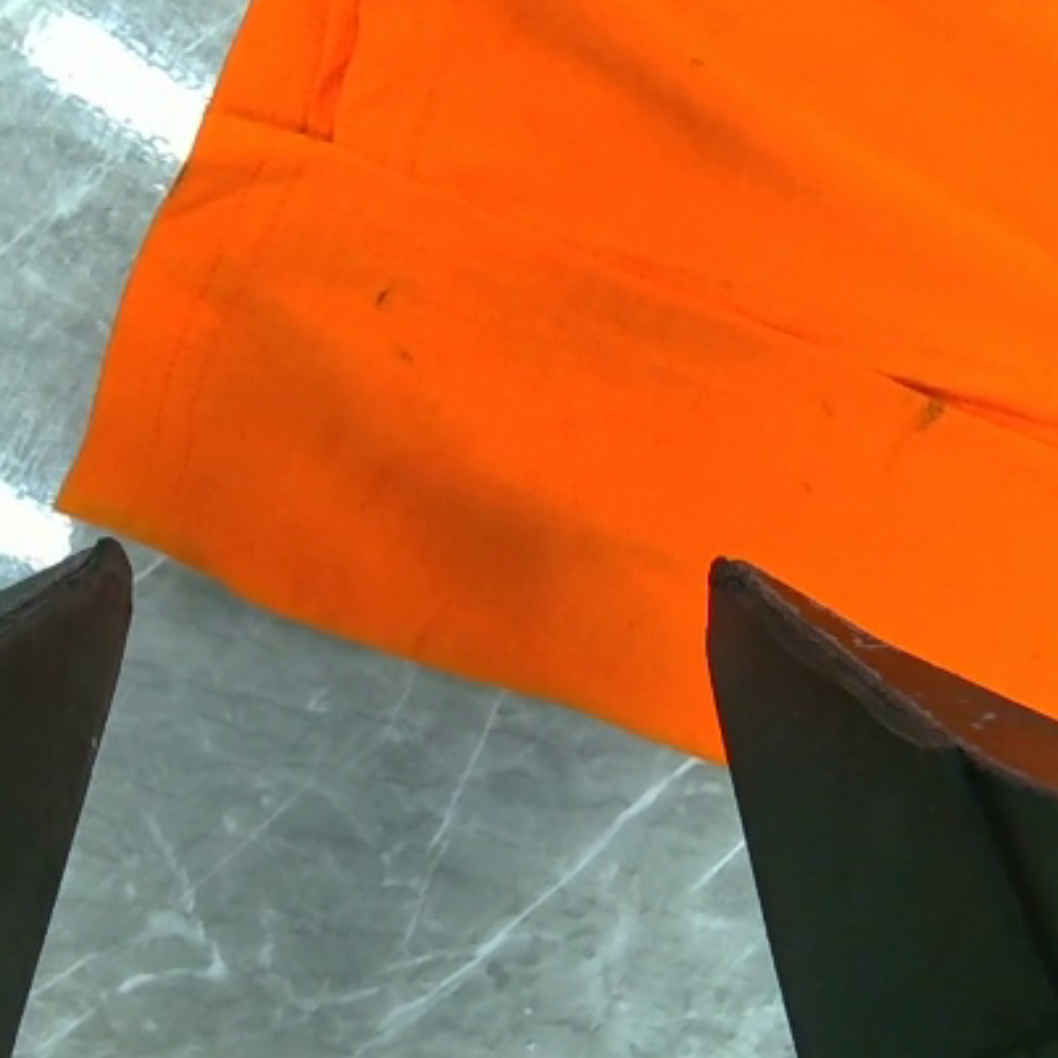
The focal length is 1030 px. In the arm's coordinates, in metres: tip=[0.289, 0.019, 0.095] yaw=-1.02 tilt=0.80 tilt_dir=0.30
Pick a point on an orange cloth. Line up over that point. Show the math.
Orange cloth: pixel (659, 206)
Spot straight below the gripper: (338, 496)
Gap right in the picture ~ 0.073 m
Gap up in the picture ~ 0.065 m
Picture right, in the arm's axes = (cos(yaw), sin(yaw)) = (cos(-1.02), sin(-1.02)) = (0.523, -0.852)
Picture up, in the arm's axes = (-sin(yaw), cos(yaw)) = (0.852, 0.523)
Move = gap right * picture right + gap up * picture up = 0.073 * (0.523, -0.852) + 0.065 * (0.852, 0.523) = (0.094, -0.028) m
New position = tip + move = (0.289, 0.019) + (0.094, -0.028) = (0.383, -0.009) m
Length of the move = sqrt(0.094**2 + (-0.028)**2) = 0.098 m
Lined up already (within 0.02 m)? 0.098 >= 0.02, so no
